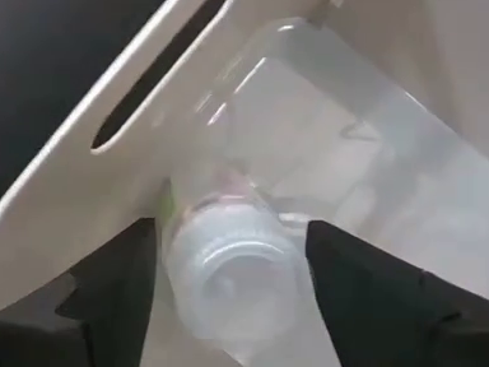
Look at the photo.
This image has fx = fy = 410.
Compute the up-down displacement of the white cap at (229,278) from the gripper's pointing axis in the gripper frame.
down 0.4 centimeters
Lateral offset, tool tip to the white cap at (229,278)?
left 0.2 centimeters
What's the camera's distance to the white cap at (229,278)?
approx. 9.9 centimeters
